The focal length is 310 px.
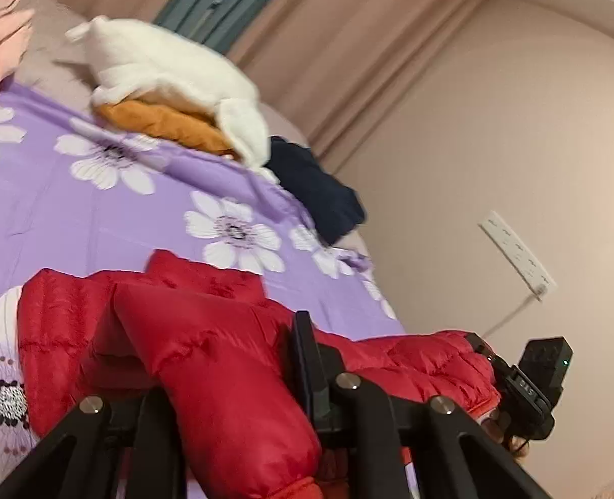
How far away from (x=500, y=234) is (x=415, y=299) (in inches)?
18.40

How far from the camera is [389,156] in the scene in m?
1.540

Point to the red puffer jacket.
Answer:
[402, 358]

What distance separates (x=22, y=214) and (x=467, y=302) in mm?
1374

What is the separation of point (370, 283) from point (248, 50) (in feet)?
3.457

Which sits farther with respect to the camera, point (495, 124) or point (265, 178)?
point (495, 124)

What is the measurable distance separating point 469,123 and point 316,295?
47.76 inches

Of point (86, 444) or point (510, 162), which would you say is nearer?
point (86, 444)

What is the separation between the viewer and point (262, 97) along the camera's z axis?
1301 mm

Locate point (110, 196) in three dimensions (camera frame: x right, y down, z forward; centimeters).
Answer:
(-31.3, -8.6, 42.3)

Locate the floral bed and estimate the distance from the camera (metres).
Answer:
(18, 216), 0.264 metres

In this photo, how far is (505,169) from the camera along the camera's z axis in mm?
1140

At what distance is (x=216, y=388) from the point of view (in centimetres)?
6.9

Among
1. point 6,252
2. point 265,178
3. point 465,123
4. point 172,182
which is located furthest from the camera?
point 465,123

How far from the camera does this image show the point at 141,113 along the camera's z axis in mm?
485

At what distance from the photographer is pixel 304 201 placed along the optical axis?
0.786 metres

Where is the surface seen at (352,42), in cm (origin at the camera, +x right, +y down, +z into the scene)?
(24.1, -97.4, 124.1)

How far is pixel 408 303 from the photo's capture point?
1323 millimetres

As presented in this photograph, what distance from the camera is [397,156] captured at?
150.7cm
